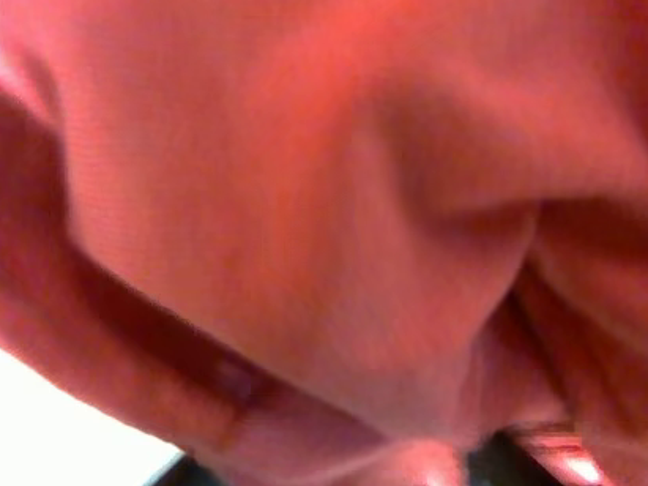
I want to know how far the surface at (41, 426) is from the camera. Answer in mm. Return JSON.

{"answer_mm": 94}

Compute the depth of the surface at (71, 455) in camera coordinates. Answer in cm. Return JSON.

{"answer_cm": 9.8}

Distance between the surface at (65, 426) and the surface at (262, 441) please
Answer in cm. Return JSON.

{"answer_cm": 4.2}

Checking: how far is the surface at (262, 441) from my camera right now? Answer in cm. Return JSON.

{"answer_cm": 7.7}

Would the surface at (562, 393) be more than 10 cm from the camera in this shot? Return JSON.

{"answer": false}

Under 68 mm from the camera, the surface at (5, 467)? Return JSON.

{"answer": false}

